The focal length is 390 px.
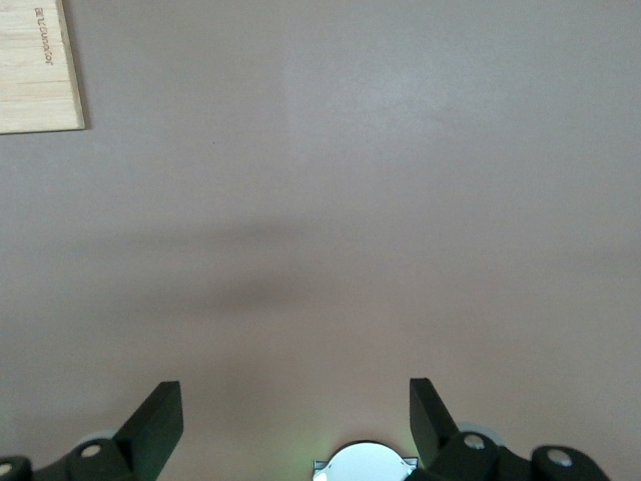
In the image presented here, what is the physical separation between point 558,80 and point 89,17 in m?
0.655

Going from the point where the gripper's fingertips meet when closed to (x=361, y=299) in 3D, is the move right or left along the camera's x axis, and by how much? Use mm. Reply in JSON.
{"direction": "right", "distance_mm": 71}

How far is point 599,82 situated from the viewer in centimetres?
53.6

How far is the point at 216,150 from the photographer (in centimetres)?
56.6

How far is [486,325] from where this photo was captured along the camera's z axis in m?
0.619

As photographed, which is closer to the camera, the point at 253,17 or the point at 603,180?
the point at 253,17

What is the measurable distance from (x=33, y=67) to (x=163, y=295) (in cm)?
36.4

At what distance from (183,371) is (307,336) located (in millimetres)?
219

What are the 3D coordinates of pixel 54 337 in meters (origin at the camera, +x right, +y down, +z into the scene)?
(-0.444, 0.157, 0.635)

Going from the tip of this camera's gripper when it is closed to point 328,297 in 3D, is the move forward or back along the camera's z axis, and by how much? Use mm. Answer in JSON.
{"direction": "forward", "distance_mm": 449}

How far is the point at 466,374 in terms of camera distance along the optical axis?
2.097 feet

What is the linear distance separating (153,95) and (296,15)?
0.230 m

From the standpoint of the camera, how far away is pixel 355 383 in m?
0.646

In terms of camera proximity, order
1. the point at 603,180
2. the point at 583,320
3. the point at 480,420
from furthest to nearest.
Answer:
the point at 480,420 → the point at 583,320 → the point at 603,180

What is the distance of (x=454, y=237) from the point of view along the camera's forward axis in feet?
1.932

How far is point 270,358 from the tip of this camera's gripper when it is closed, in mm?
498

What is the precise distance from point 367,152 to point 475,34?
0.214 m

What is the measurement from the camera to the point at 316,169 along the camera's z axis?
57.0cm

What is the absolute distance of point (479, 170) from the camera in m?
0.566

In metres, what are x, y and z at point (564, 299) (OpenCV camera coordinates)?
(0.382, 0.090, 0.608)

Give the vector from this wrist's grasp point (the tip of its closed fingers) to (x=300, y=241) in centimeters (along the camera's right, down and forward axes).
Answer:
(-2.3, -6.1, 43.0)

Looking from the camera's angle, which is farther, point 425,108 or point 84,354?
point 84,354

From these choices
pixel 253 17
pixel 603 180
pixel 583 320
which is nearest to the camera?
pixel 253 17

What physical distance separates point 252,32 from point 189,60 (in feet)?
0.317

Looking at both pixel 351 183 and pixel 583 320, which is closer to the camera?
pixel 351 183

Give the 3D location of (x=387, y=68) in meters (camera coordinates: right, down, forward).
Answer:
(0.089, -0.241, 0.537)

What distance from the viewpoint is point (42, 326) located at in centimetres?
63.1
